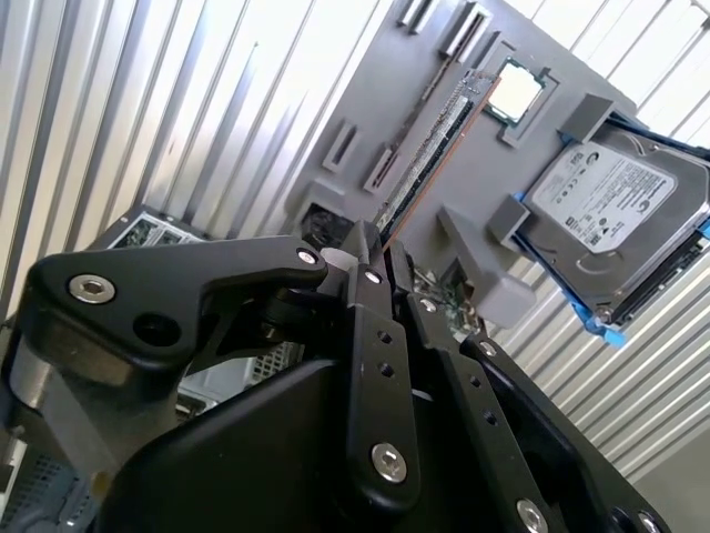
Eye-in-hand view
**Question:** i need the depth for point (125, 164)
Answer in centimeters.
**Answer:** About 35.2 centimeters

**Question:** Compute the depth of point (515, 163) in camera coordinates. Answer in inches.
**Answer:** About 14.0 inches

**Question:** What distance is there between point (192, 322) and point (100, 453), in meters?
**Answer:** About 0.022 meters

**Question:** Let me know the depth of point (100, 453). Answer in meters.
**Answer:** About 0.061 meters

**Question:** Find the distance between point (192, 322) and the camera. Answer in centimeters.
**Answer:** About 7.1 centimeters

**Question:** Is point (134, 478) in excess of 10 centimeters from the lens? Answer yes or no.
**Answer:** No

